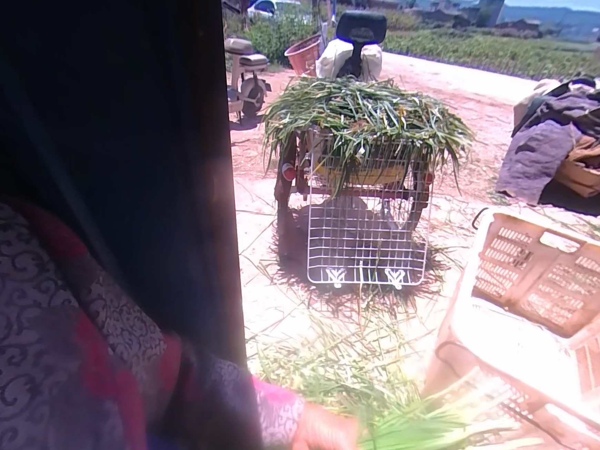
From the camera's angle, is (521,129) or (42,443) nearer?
(42,443)

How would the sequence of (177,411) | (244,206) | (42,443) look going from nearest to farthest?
(42,443), (177,411), (244,206)

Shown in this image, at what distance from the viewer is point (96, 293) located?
196 mm

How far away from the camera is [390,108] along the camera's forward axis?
0.949 meters

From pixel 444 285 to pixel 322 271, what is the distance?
59.5cm

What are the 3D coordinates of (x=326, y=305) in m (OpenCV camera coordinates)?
(0.102, 0.307, 1.052)

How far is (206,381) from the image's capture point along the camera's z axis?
357 mm

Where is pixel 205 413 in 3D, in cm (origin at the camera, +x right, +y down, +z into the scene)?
(-12.1, 24.2, 35.3)

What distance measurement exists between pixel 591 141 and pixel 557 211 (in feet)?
1.644

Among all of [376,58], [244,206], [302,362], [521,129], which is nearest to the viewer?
[302,362]

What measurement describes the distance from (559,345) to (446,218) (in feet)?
2.535

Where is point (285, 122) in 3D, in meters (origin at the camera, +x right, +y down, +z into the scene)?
(-0.050, -0.349, 0.935)

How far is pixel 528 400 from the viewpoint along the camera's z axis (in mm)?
539

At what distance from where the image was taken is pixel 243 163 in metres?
2.036

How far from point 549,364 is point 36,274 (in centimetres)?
133.0

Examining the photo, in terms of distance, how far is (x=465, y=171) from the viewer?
94.47 inches

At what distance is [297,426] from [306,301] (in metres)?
0.702

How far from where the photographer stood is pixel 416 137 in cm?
91.3

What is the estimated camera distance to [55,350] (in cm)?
16.4

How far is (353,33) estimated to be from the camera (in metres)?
1.050

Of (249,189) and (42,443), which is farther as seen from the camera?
(249,189)

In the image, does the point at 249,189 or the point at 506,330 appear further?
the point at 249,189

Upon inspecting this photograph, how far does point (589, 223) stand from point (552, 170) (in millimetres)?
402
